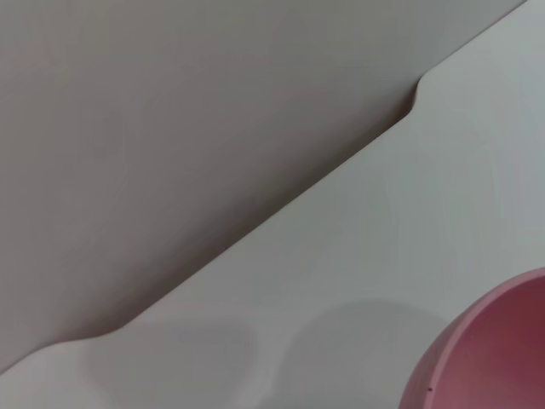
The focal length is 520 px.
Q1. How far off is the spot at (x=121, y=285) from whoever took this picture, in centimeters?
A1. 36.2 centimeters.

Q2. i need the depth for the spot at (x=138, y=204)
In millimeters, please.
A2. 321 millimeters.

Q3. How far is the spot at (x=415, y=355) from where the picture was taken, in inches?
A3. 13.1 inches.

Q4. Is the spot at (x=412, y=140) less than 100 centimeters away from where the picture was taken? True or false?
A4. True.

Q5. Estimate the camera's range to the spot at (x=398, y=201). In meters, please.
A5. 0.404 meters.

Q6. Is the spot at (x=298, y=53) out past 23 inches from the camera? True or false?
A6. False.

